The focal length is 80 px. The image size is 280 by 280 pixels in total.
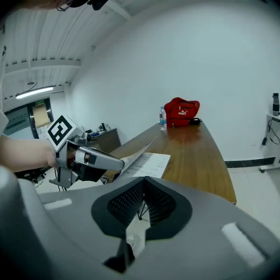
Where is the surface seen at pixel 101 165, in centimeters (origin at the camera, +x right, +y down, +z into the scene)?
(-8.4, 5.4, 17.0)

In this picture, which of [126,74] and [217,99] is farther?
[126,74]

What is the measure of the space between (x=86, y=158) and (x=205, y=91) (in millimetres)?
1108

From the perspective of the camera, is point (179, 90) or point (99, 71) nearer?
point (179, 90)

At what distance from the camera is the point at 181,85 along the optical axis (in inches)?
30.20

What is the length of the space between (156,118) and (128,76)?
77.2cm

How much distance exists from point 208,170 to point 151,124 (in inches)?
41.04

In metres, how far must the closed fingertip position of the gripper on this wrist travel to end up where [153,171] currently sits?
0.181

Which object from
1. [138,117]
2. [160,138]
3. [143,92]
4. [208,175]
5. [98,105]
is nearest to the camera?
[208,175]

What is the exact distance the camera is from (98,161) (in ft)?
0.546

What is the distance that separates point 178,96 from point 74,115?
3434 mm

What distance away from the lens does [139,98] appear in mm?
1123

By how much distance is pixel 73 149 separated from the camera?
0.153 meters

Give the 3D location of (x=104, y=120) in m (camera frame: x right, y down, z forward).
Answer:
(-0.784, -0.427, 1.744)

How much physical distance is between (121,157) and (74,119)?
3.497m

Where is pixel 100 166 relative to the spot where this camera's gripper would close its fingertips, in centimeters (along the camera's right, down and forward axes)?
(-8.6, 0.9, 6.2)

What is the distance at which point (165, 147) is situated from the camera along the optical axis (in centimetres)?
42.7

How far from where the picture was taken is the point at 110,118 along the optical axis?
1615mm

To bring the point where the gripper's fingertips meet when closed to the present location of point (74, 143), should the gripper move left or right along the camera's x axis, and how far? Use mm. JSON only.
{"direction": "left", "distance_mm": 136}

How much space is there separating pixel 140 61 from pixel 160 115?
886 mm

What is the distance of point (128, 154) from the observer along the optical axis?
458 millimetres

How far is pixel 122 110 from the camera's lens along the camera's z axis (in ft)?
4.516

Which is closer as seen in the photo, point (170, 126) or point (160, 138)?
point (160, 138)

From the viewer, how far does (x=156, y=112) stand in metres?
1.073

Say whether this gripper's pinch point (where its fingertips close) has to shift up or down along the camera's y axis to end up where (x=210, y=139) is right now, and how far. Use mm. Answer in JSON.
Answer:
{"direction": "up", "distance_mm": 51}

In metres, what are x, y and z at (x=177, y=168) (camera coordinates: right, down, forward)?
(0.127, 0.099, 0.260)

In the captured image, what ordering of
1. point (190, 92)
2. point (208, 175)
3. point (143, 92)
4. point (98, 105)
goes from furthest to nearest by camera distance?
point (98, 105), point (143, 92), point (190, 92), point (208, 175)
